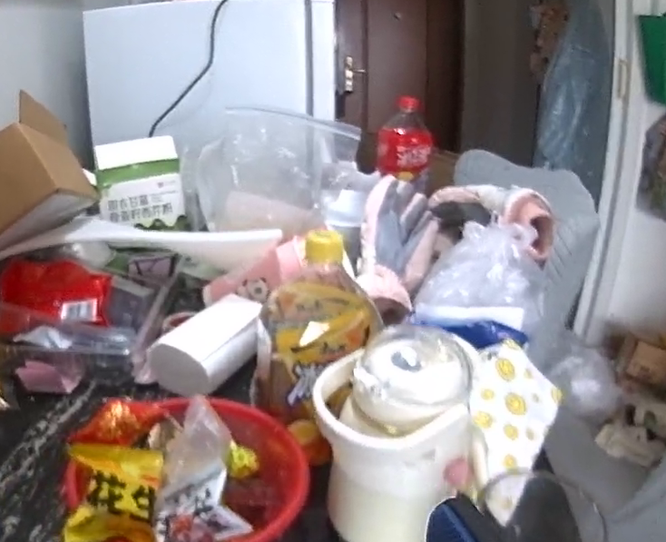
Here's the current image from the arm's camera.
Could you estimate how far the spot at pixel 530,259 is from the camera? Roughly is fine. Tell me briefly.

The distance between the lens and the spot at pixel 530,259 is 0.62 meters.

Could you estimate how far the spot at pixel 63,85 is from the camera? Roughly is fine. Tell me briefly.

The distance between the lens and the spot at pixel 63,85 is 1.08 meters.

Could you estimate how far the spot at pixel 498,115 is from the camera? Roughly is fine. Tell me briefly.

The distance between the lens and the spot at pixel 498,115 is 3.32 meters.

